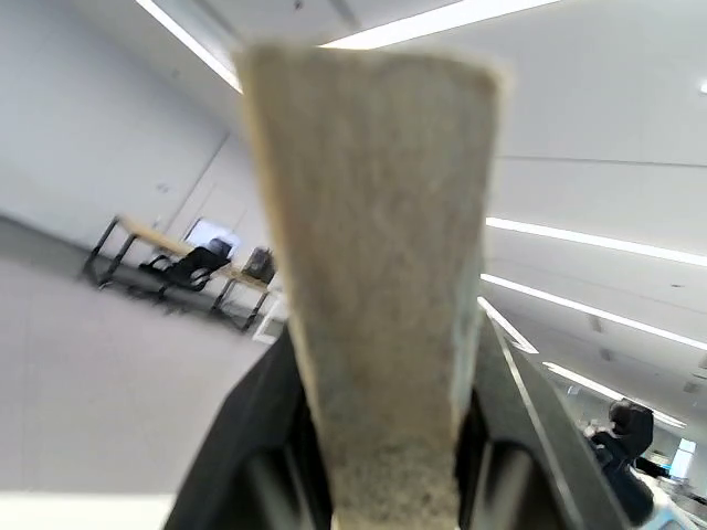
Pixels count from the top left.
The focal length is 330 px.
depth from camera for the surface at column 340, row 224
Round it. 5 centimetres
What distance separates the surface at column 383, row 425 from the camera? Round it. 6 centimetres
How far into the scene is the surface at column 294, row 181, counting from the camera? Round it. 5 centimetres
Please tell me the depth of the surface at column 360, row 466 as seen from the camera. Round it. 6 centimetres
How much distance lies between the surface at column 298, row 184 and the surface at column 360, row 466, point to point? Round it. 5 centimetres
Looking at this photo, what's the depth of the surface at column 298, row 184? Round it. 5 centimetres
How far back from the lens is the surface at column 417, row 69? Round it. 5 centimetres
